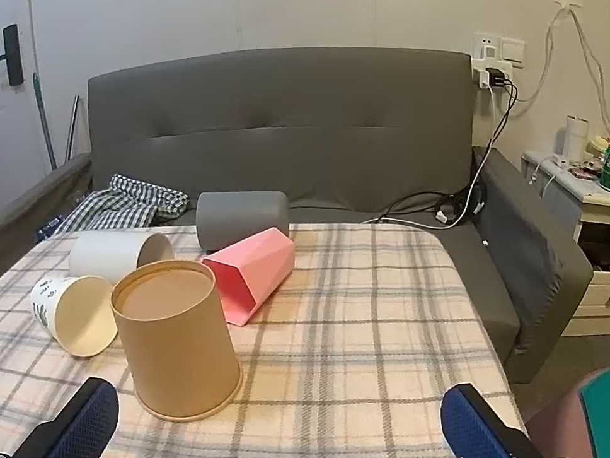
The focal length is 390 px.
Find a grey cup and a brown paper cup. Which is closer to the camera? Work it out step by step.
Grey cup: pixel (242, 219), depth ≈ 42.7 cm
Brown paper cup: pixel (176, 342), depth ≈ 22.8 cm
Comparison: 22.8 < 42.7
Answer: brown paper cup
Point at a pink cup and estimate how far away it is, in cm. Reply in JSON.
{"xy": [251, 272], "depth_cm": 32.6}
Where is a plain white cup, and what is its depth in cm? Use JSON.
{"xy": [118, 253], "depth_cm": 34.9}
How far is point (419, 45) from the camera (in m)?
0.927
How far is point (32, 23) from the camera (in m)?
1.000
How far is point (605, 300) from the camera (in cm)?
85.0
